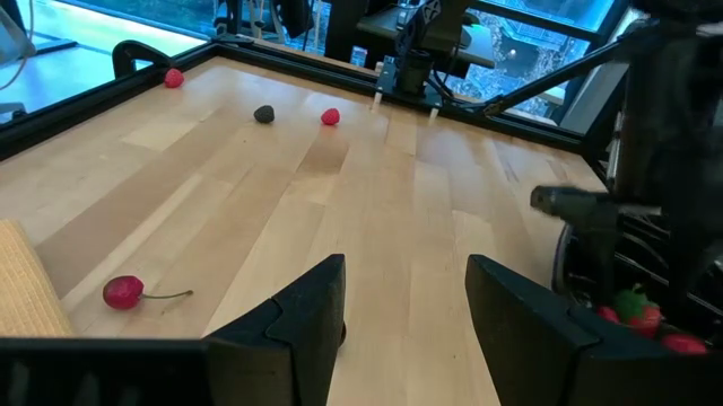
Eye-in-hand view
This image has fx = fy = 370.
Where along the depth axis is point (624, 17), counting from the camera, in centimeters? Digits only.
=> 291.7
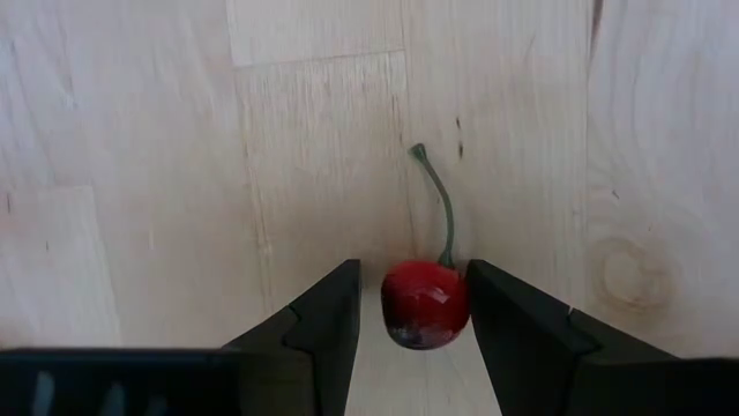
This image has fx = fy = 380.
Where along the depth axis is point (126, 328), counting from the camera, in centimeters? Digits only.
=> 11.1
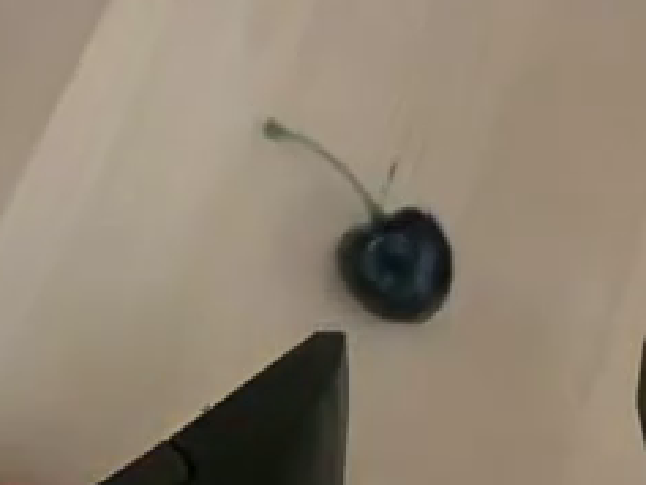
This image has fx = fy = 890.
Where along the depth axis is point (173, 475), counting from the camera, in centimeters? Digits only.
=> 6.9
